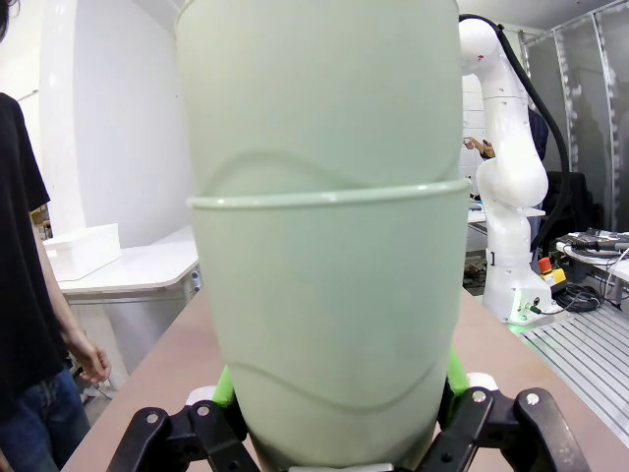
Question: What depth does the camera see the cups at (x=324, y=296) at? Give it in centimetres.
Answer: I'd say 7.1 centimetres.

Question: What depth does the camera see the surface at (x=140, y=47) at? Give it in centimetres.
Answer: I'd say 231.4 centimetres.

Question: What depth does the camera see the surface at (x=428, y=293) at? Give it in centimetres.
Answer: I'd say 7.7 centimetres.

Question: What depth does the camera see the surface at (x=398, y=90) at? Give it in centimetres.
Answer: I'd say 6.3 centimetres.

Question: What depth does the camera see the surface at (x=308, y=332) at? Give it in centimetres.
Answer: I'd say 7.5 centimetres.

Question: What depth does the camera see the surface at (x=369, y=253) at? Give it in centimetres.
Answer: I'd say 6.9 centimetres.

